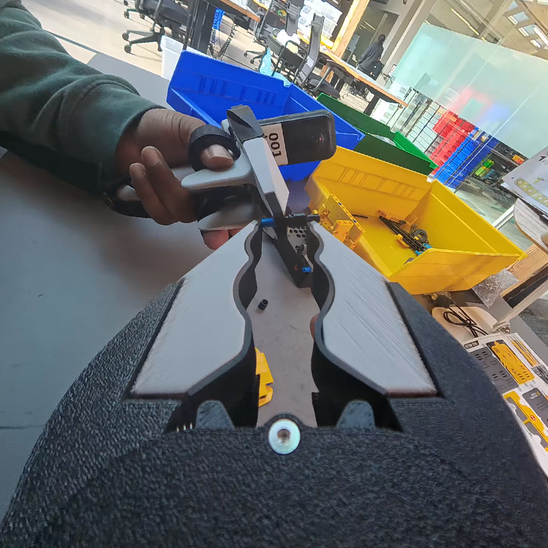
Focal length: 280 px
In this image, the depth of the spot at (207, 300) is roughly 8.9 centimetres.
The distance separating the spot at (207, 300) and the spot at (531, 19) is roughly 581.3 centimetres.
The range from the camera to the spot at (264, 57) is 228.8 centimetres.
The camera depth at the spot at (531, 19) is 333.8 centimetres.
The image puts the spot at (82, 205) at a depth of 27.0 centimetres.
